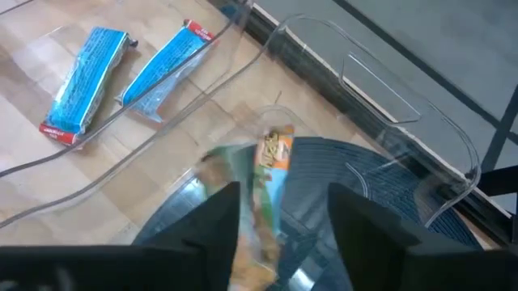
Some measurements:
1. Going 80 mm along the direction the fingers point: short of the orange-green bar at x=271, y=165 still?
yes
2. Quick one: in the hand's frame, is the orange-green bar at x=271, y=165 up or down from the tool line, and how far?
42 mm down
